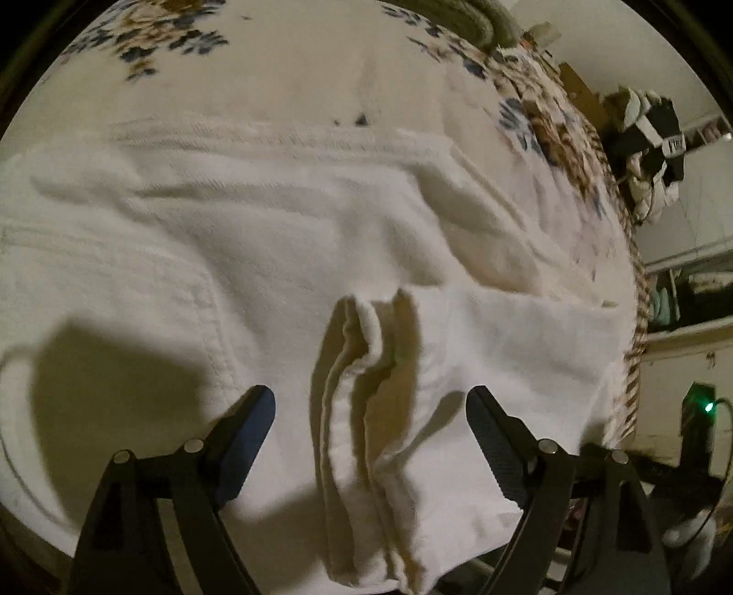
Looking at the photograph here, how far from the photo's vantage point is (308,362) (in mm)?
127

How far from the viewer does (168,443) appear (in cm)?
9.1

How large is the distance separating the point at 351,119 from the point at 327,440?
16.9 cm

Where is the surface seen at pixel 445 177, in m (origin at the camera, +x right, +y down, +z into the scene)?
(0.045, -0.077, 0.145)

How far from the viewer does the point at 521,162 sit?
192 mm

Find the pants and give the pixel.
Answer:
(371, 375)

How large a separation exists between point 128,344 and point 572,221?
1.163 ft

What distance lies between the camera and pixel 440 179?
145 millimetres

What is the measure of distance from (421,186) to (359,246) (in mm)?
54

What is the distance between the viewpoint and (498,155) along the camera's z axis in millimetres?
179

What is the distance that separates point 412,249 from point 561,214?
184mm

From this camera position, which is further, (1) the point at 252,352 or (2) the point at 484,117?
(2) the point at 484,117

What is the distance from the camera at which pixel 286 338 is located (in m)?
0.124

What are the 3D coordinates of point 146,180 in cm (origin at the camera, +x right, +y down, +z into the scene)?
(-10.2, -6.1, 8.9)

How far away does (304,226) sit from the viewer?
0.397 feet

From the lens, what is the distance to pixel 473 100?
0.182m

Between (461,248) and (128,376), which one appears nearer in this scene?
(128,376)

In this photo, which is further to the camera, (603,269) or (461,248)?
(603,269)
